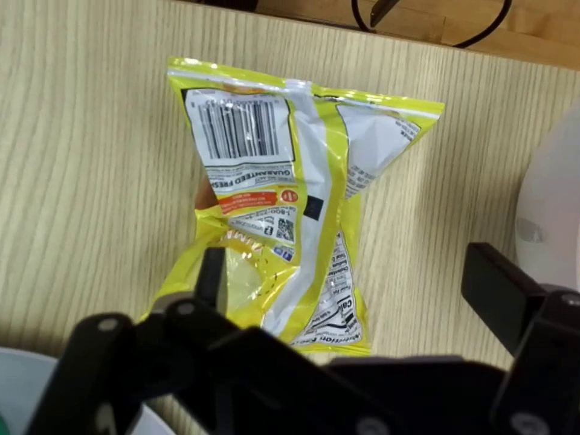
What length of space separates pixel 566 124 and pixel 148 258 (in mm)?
223

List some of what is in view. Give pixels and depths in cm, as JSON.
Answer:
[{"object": "bowl", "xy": [548, 199], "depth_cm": 20.9}, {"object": "bag", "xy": [288, 212], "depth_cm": 20.2}]

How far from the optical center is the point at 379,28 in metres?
1.028

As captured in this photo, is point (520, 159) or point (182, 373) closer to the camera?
point (182, 373)

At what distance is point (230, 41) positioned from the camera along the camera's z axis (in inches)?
9.16

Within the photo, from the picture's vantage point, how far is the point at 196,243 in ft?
0.720

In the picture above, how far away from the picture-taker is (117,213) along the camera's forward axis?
23.4cm

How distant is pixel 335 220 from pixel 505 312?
84 millimetres

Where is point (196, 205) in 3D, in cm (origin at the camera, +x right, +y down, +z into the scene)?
(-4.8, -0.6, 22.5)

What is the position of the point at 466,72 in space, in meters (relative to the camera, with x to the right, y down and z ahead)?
(0.103, -0.085, 0.268)

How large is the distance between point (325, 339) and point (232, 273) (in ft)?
0.194

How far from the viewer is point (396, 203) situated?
0.272 meters

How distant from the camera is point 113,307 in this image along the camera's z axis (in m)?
0.241

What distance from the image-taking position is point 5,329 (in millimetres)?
230

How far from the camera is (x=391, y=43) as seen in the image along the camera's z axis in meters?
0.252

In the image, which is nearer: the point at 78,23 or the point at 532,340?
the point at 532,340

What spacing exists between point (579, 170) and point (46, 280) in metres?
0.262

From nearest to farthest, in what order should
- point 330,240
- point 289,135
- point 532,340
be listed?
point 532,340
point 289,135
point 330,240
